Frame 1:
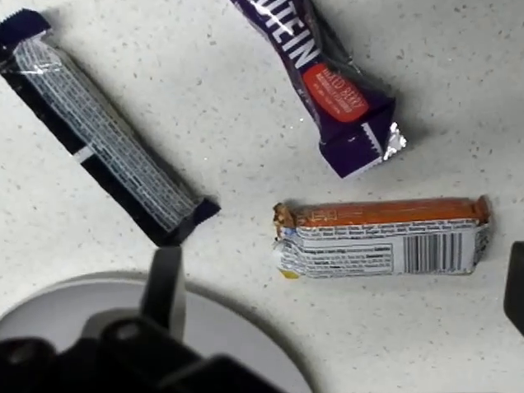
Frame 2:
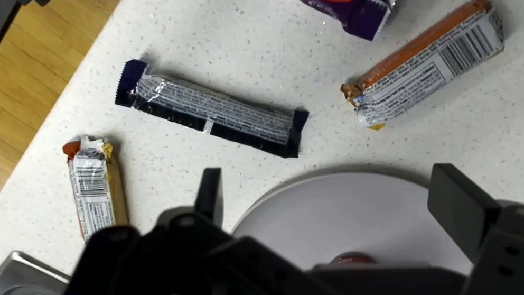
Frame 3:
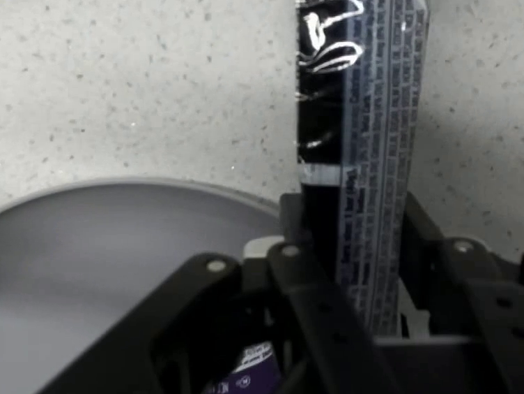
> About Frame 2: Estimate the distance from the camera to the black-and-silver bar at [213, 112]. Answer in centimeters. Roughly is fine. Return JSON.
{"value_cm": 32}
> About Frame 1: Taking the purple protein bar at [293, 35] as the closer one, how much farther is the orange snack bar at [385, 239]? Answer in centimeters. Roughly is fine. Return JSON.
{"value_cm": 5}
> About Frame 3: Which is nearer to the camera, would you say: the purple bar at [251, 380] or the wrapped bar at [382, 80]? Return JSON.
{"value": "wrapped bar"}
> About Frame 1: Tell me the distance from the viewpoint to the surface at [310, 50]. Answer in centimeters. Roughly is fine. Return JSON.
{"value_cm": 29}
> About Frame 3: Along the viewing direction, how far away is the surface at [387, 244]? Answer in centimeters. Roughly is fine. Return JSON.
{"value_cm": 15}
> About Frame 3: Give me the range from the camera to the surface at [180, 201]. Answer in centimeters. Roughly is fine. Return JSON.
{"value_cm": 22}
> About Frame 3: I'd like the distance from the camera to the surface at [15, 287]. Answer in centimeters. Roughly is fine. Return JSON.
{"value_cm": 25}
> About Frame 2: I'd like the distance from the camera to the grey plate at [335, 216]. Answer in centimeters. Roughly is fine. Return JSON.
{"value_cm": 38}
